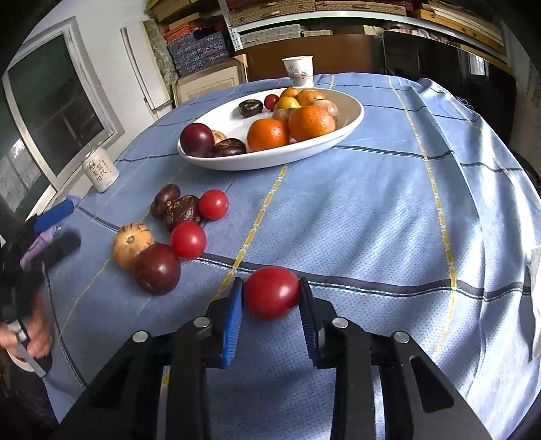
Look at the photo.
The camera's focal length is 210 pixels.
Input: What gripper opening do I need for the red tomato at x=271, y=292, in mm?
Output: Looks like 32 mm.
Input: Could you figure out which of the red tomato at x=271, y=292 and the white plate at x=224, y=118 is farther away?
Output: The white plate is further away.
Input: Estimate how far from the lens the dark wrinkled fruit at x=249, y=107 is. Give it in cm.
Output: 30.7 cm.
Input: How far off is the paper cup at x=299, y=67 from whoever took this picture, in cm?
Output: 37.4 cm.
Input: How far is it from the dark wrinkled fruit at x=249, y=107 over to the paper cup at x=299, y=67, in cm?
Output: ~21.1 cm
